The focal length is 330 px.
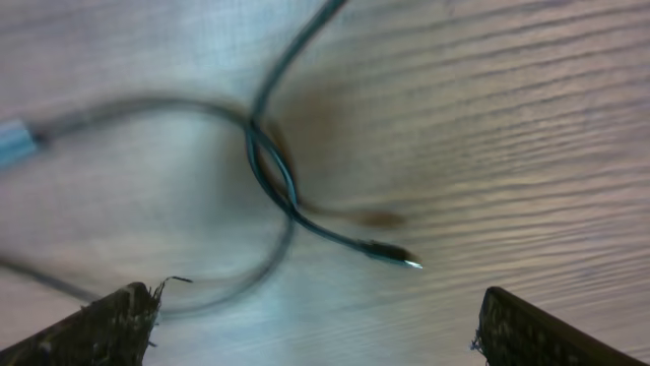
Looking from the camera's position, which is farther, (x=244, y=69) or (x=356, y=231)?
(x=356, y=231)

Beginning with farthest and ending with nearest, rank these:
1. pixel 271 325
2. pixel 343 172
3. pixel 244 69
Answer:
pixel 271 325
pixel 343 172
pixel 244 69

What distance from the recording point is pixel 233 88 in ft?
0.538

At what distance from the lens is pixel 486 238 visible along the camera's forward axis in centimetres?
20.8

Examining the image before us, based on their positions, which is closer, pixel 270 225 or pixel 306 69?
pixel 306 69

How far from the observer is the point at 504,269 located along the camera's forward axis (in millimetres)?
218

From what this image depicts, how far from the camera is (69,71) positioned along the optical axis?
0.154 m

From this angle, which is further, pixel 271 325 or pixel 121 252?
pixel 271 325

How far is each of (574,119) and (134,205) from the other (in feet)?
0.830

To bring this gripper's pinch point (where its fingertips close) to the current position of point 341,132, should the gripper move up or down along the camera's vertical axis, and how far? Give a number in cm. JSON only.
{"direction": "up", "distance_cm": 6.1}

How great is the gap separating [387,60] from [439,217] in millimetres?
97

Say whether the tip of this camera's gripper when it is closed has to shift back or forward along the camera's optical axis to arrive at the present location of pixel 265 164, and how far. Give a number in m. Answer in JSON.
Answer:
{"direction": "forward", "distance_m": 0.083}

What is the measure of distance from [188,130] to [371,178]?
10.1 cm

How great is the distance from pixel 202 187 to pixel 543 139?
0.197 metres

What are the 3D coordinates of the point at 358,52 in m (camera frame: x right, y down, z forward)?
(0.018, -0.065, 0.165)

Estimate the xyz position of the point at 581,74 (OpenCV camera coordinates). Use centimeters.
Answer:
(14.4, -5.9, 18.1)

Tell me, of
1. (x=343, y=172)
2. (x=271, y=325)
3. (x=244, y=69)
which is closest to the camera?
(x=244, y=69)

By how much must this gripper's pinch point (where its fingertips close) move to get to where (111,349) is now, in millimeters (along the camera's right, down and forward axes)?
(-48, 3, -20)

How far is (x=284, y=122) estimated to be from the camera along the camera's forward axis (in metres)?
0.172

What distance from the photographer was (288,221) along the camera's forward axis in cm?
19.0

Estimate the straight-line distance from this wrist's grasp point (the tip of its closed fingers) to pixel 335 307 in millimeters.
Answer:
127

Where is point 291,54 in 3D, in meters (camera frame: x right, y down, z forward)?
(-0.015, -0.063, 0.162)

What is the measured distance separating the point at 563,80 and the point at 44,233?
11.68 inches

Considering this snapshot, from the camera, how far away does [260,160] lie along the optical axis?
177 millimetres

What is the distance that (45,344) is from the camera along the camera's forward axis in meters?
0.061

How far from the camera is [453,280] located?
21.6 cm

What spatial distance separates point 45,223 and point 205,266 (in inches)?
3.42
